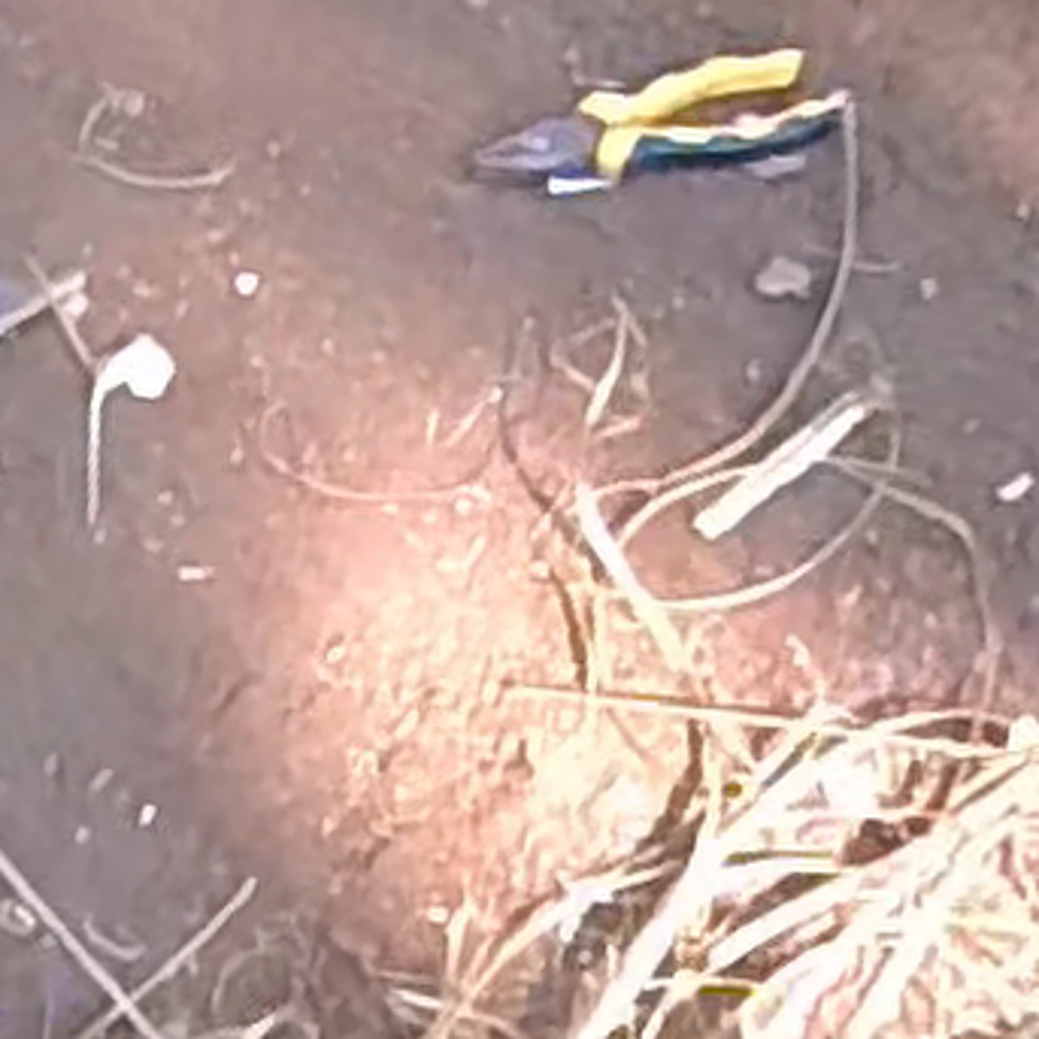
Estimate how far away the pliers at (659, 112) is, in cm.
94.7
